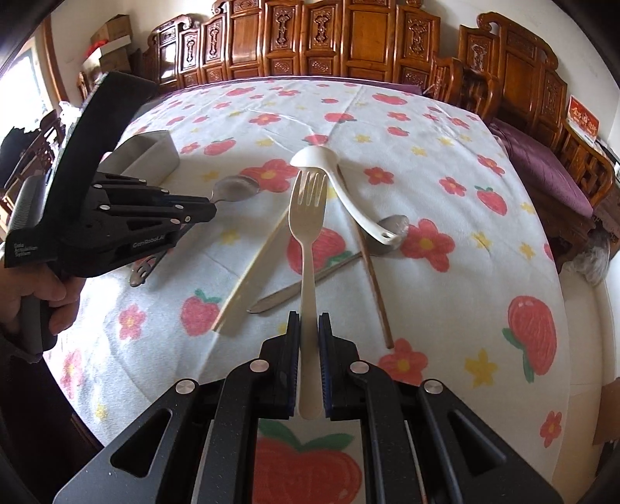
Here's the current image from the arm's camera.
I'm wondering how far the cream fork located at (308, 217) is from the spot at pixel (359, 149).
It's about 17.5 centimetres.
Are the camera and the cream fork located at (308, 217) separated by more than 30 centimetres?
no
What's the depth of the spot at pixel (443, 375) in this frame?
I'd estimate 12.9 centimetres.
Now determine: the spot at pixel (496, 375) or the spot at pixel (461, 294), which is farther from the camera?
The spot at pixel (461, 294) sits farther back.
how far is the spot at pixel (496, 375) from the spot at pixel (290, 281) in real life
That's roughly 17.8 centimetres.
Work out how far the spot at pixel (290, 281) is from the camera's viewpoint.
Estimated at 17.7 centimetres.
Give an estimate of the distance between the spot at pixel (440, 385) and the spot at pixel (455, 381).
The distance is about 9.2 centimetres.
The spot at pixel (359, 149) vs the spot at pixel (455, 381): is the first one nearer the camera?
no
